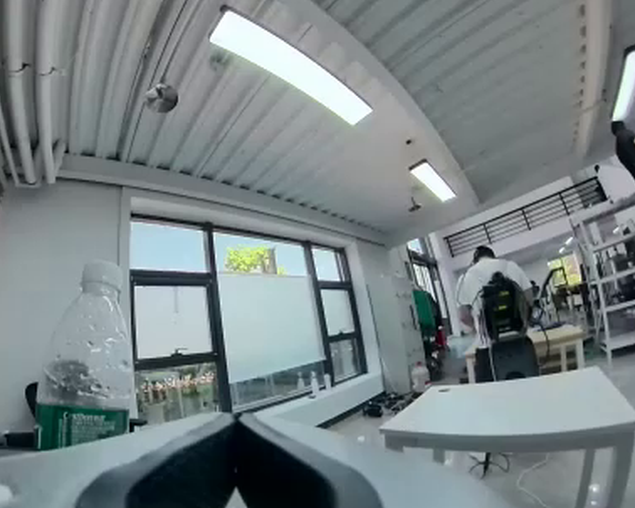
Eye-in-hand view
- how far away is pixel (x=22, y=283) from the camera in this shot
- 1.03 m
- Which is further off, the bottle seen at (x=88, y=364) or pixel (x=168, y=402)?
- Pixel (x=168, y=402)
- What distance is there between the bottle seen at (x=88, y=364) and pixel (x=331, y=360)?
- 3.78 m
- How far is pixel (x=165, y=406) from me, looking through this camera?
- 1.78 m
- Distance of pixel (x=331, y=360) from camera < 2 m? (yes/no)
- No
